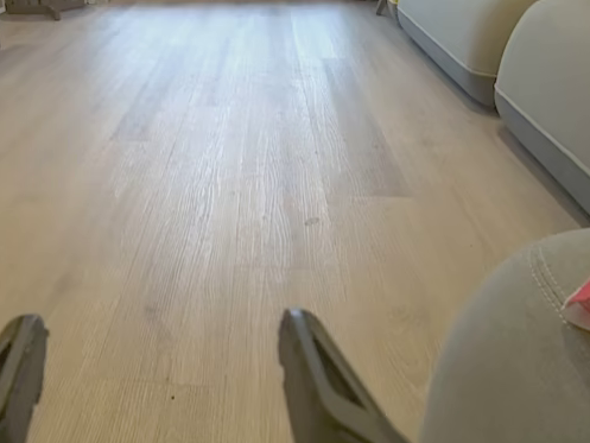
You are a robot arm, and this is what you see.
Camera-to-surface at 134,95 range, in m? Answer in a sentence.
Answer:
Its depth is about 1.96 m.
The surface at 374,5 or the surface at 92,157, farther from camera? Answer in a sentence.
Answer:
The surface at 374,5 sits farther back.
Which is closer to where the photo was taken from, the surface at 463,168 or the surface at 13,263? Answer in a sentence.
Answer:
The surface at 13,263 is closer.
Depth reading at the surface at 133,159, in m? Answer in a sentence.
Answer:
The depth is 1.47 m.
Work out how far the surface at 495,127 is from the camera's viewpoint. (in m) Answer in a sentence.
Answer:
The depth is 1.76 m.
What distance separates the surface at 495,127 from the surface at 92,157, in m? Tell me briefly.
Answer:
About 1.09 m.
How far would I have to move to get from the surface at 463,168 to the surface at 133,159 in a straight line, in m? Tell me briefly.
Answer:
Around 0.79 m, point to point.
Say how far the surface at 13,263 is from the surface at 374,5. (in m) Answer in a sentence.
Answer:
I get 2.93 m.
